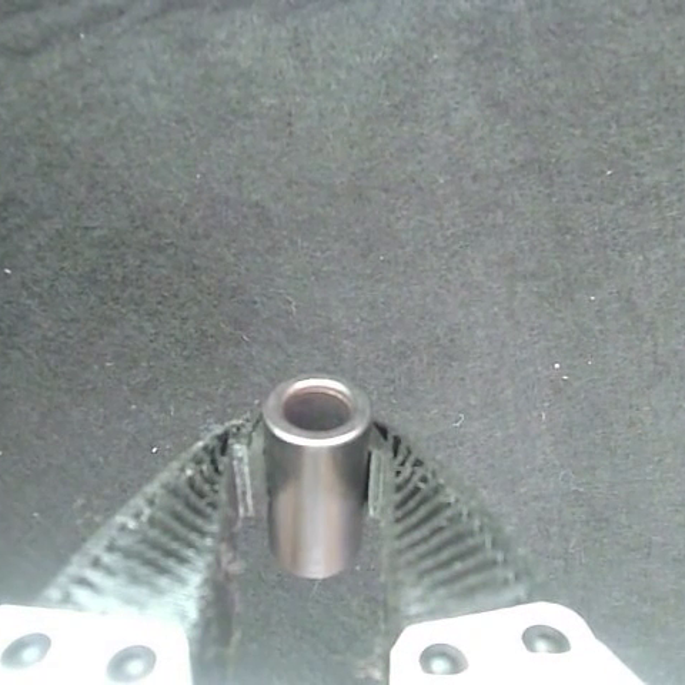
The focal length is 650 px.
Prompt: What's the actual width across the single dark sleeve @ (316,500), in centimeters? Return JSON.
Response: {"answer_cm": 1.9}

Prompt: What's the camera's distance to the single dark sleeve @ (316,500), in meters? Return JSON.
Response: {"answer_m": 0.118}

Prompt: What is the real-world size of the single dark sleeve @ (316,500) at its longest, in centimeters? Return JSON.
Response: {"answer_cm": 4.1}

